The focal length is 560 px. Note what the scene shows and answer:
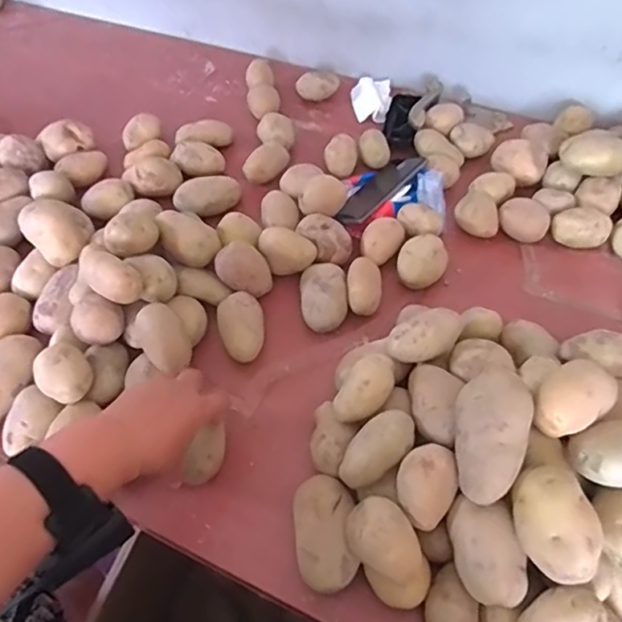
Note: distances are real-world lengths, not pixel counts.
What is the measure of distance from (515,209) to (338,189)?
0.737 feet

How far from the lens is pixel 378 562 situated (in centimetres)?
44.0

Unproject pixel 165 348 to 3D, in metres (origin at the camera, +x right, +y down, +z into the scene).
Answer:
(-0.158, 0.040, 0.601)

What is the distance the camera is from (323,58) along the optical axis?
3.112 feet

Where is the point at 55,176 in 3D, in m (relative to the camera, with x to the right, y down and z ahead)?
(-0.354, -0.186, 0.768)

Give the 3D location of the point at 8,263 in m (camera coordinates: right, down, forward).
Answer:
(-0.377, -0.059, 0.691)

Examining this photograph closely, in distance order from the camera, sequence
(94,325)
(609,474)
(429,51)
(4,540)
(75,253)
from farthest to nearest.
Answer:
(429,51)
(75,253)
(94,325)
(609,474)
(4,540)

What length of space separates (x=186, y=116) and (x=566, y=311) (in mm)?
642

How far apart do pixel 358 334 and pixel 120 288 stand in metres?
0.270

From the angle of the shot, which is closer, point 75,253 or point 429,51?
point 75,253

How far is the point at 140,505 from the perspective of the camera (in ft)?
1.768

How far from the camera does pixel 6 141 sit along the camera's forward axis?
789mm

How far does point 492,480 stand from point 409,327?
166mm

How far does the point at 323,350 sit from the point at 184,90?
0.566 metres

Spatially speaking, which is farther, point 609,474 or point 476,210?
point 476,210

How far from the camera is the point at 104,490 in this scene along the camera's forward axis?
1.316ft

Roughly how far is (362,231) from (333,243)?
4.8 cm

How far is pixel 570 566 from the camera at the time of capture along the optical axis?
0.401 m

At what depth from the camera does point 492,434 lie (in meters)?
0.441

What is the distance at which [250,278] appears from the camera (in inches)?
25.64

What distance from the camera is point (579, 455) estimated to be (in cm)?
45.8

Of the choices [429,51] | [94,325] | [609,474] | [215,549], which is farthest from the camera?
[429,51]

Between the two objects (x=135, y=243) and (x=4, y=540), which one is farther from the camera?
(x=135, y=243)
